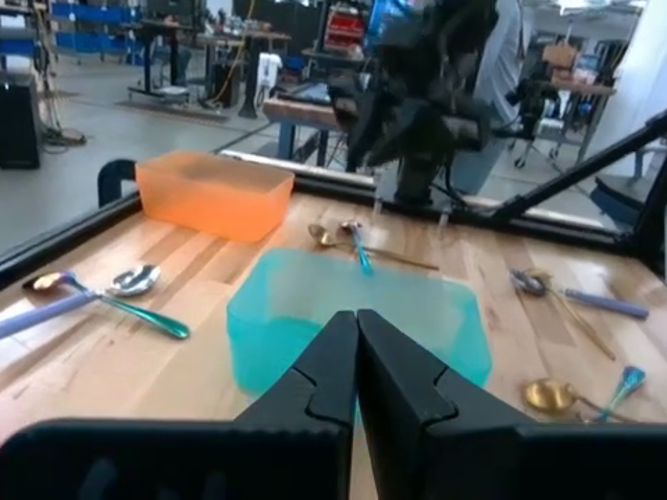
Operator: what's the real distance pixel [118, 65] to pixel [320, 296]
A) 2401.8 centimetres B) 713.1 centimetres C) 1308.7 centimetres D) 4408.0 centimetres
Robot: B
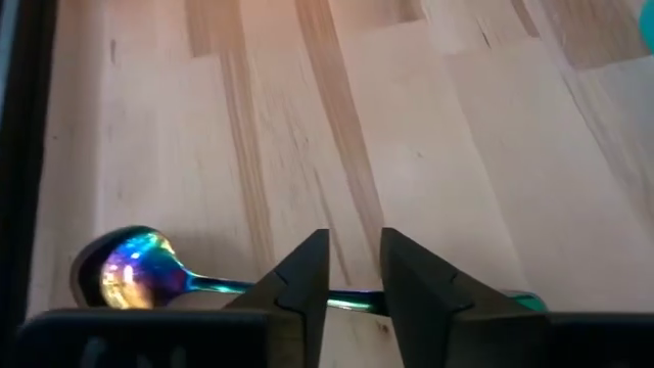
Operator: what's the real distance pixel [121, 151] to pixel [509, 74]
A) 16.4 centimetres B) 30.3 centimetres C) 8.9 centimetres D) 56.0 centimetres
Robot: A
